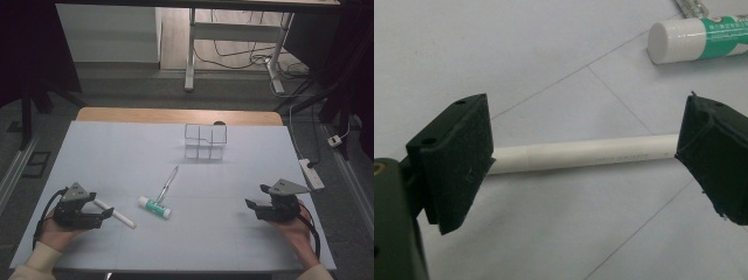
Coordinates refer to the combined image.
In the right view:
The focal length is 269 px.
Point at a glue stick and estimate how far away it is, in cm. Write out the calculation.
Position in the image: (725, 36)
Opposite edges: (724, 16), (728, 56)
Size in the image = sqrt((728 - 724)**2 + (56 - 16)**2) = 40 px
Real size ~ 2.4 cm
Depth = focal length * real size / size in the image = 269 * 2.4 / 40 = 16.1 cm
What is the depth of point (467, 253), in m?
0.119
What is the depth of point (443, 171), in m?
0.072
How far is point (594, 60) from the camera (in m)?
0.176
